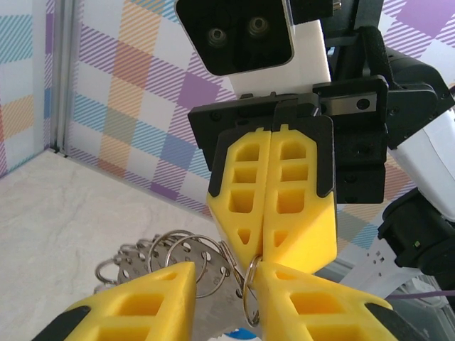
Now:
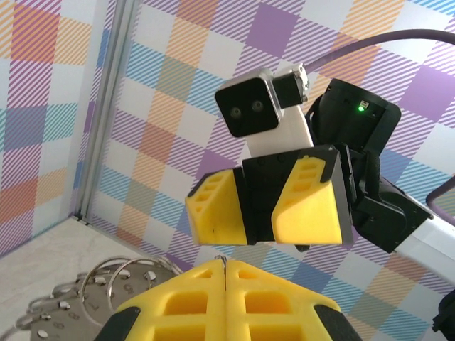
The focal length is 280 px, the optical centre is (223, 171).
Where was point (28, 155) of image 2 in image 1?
out of view
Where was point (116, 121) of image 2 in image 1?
[83, 40]
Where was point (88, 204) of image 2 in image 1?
[64, 136]
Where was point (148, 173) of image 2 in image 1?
[126, 100]
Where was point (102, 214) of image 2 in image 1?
[80, 145]
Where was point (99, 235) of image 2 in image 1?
[80, 167]
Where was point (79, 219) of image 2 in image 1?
[56, 151]
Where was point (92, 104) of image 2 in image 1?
[50, 17]
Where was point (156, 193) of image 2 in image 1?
[136, 121]
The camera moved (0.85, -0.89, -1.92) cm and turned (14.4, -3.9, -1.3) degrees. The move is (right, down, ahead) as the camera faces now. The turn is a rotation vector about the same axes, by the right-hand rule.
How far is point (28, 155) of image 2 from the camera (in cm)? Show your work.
Match in image 1: out of view, so can't triangulate
Depth ≈ 58.7 cm
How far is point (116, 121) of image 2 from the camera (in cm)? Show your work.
Match in image 1: (83, 40)
Lens distortion: small
With the camera's turn undone = (83, 40) rotated by (-14.4, 3.9, 1.3) degrees = (118, 118)
Shift in y = 118 - 121 = -3 px, too small to triangulate
Depth ≈ 75.9 cm
